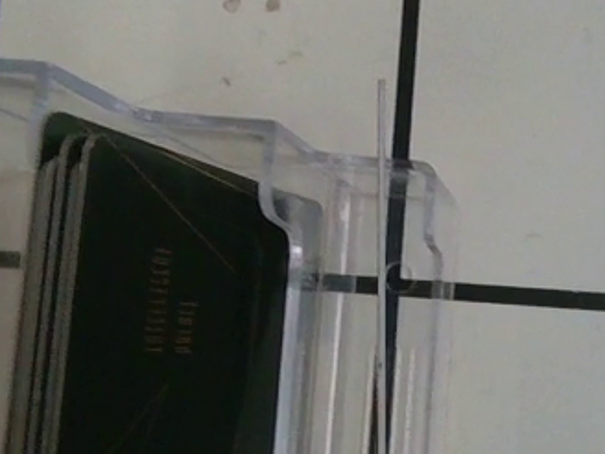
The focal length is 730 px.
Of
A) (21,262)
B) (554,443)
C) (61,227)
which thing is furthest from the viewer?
(21,262)

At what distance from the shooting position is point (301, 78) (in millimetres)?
167

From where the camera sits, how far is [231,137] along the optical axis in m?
0.167

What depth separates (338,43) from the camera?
16.7 centimetres

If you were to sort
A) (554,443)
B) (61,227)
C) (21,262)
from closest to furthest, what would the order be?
(61,227) → (554,443) → (21,262)

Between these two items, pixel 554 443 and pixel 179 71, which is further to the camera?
pixel 179 71

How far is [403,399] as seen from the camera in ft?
0.503

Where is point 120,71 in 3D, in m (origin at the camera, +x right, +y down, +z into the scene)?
(-0.042, -0.036, 0.174)

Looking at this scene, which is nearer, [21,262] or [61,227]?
[61,227]

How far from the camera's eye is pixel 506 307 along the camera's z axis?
0.501 ft

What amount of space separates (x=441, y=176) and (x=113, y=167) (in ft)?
0.275

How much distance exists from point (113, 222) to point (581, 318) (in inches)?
4.00

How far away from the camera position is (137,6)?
0.576 ft

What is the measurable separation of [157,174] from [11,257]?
86 mm

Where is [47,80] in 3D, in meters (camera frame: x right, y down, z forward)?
(-0.059, -0.034, 0.177)

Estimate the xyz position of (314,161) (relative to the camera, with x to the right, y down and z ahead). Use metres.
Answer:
(0.003, -0.014, 0.163)

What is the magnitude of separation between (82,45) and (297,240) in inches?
2.74

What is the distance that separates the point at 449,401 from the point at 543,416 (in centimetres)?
2.0

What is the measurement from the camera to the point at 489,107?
0.522ft

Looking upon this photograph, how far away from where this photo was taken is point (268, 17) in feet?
0.558

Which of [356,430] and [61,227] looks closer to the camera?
[61,227]

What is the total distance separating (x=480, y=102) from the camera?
6.28 inches

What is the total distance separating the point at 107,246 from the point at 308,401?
0.246ft
